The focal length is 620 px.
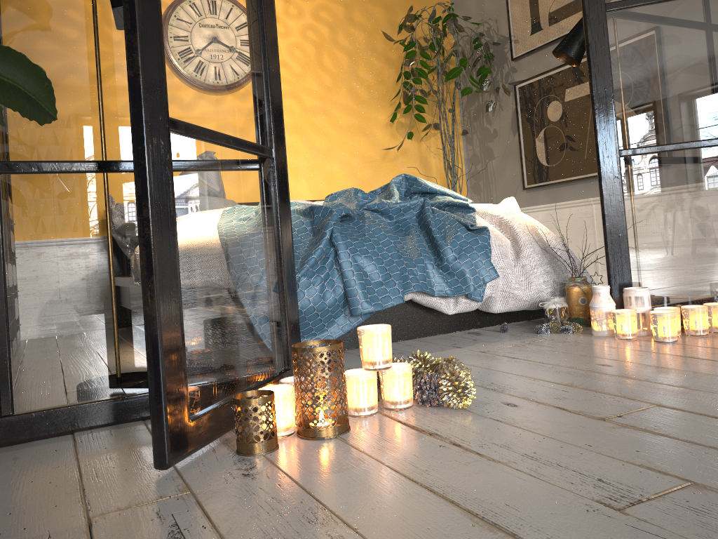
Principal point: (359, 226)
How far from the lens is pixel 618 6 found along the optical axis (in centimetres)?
232

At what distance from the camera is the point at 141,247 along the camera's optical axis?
1143 mm

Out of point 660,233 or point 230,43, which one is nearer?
point 230,43

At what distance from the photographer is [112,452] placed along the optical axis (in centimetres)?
129

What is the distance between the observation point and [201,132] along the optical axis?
134 centimetres

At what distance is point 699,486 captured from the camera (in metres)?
0.90

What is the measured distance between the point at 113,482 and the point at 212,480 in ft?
0.62

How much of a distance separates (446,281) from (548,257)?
522 mm

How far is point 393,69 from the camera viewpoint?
200 inches

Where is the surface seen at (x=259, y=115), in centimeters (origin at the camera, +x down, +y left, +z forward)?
(-29, 26, 164)

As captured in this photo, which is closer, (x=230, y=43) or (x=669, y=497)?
(x=669, y=497)

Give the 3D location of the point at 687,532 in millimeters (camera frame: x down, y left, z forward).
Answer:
(376, -405, 765)

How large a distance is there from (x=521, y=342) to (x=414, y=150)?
3060 mm

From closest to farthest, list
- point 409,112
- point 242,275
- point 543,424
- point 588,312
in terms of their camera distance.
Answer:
point 543,424 < point 242,275 < point 588,312 < point 409,112

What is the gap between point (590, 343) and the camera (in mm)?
2107

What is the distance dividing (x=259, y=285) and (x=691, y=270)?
161cm

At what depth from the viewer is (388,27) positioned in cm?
509

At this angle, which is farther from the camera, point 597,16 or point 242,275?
point 597,16

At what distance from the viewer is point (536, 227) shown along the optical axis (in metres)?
2.79

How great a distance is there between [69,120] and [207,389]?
751 millimetres

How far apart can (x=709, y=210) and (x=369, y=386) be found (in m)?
1.54

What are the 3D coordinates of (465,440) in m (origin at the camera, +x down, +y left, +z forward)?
(0.41, -0.20, 1.19)

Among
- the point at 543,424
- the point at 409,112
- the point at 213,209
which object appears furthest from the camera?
the point at 409,112
